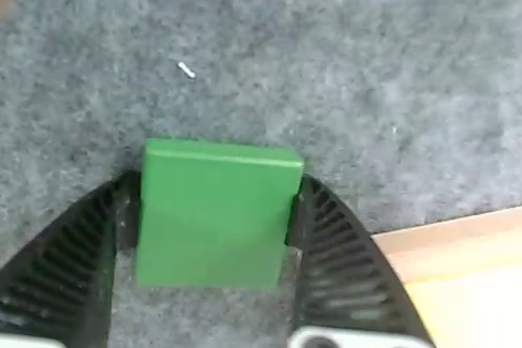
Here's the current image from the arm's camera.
Prompt: I'm curious how wide the green square is. Measure in centimeters. Roughly is fine. Just the number.
Response: 4

